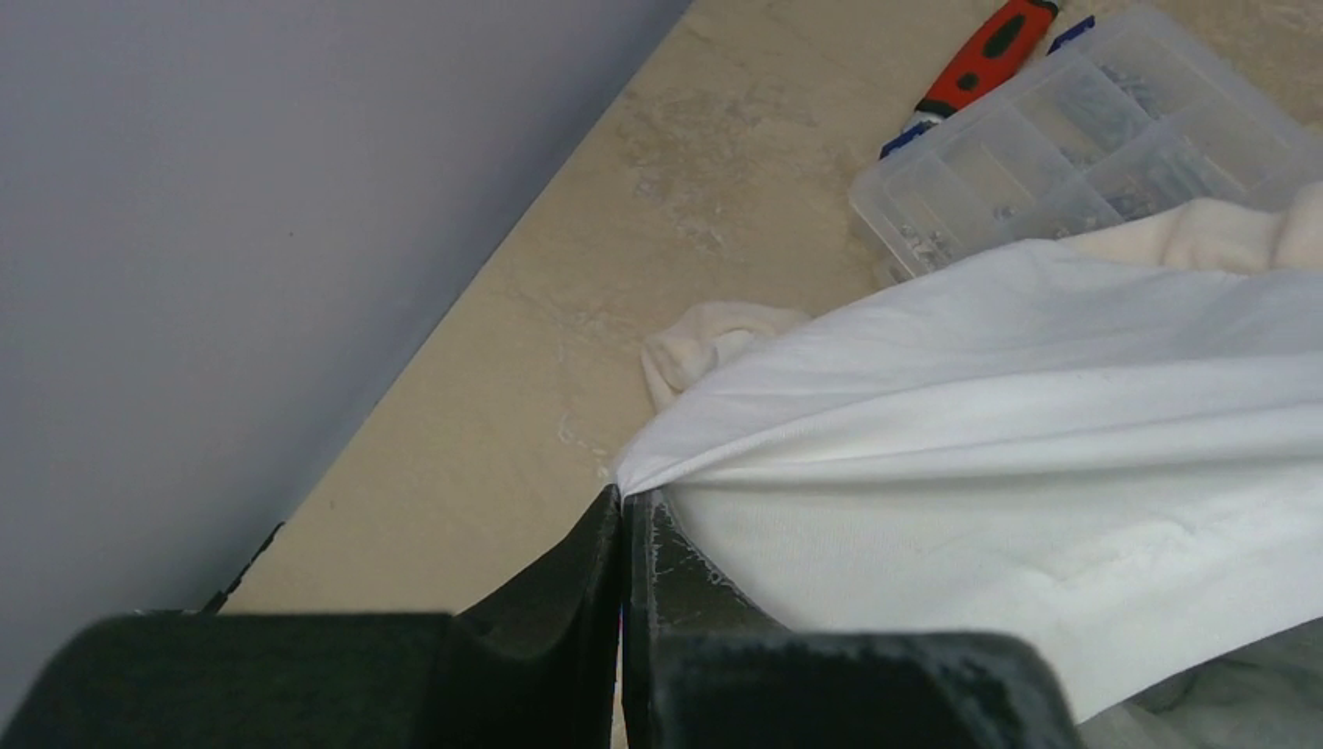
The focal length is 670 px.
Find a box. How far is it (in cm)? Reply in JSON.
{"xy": [1078, 125], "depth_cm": 35.9}
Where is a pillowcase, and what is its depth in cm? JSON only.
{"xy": [1014, 390], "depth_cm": 15.4}
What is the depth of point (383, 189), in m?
0.350
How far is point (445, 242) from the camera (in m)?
0.407
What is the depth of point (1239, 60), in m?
0.397
